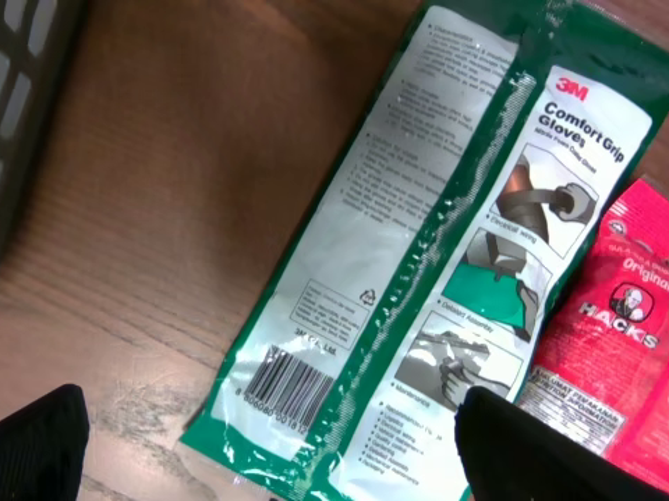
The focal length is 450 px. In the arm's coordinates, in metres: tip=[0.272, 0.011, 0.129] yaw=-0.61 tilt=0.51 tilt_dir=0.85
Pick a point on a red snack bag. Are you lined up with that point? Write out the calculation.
Red snack bag: at (618, 390)
Spot straight below the gripper: (249, 330)
Error right in the image ≈ 0.173 m
Error up in the image ≈ -0.023 m
Image right, in the arm's axes = (cos(yaw), sin(yaw)) = (cos(-0.61), sin(-0.61)) = (0.820, -0.573)
Image up, in the arm's axes = (-sin(yaw), cos(yaw)) = (0.573, 0.820)
Move = error right × image right + error up × image up = 0.173 × (0.820, -0.573) + (-0.023) × (0.573, 0.820) = (0.129, -0.118) m
New position = tip + move = (0.272, 0.011) + (0.129, -0.118) = (0.401, -0.107) m
Length of the move = √(0.129² + (-0.118)²) = 0.175 m
Lined up (within 0.02 m)? 0.175 ≥ 0.02, so no
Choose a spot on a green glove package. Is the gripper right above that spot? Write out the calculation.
Green glove package: at (524, 99)
Spot straight below the gripper: (249, 330)
Error right in the image ≈ 0.136 m
Error up in the image ≈ 0.118 m
Image right, in the arm's axes = (cos(yaw), sin(yaw)) = (cos(-0.61), sin(-0.61)) = (0.820, -0.573)
Image up, in the arm's axes = (-sin(yaw), cos(yaw)) = (0.573, 0.820)
Move = error right × image right + error up × image up = 0.136 × (0.820, -0.573) + 0.118 × (0.573, 0.820) = (0.179, 0.019) m
New position = tip + move = (0.272, 0.011) + (0.179, 0.019) = (0.451, 0.030) m
Length of the move = √(0.179² + 0.019²) = 0.180 m
Lined up (within 0.02 m)? 0.180 ≥ 0.02, so no
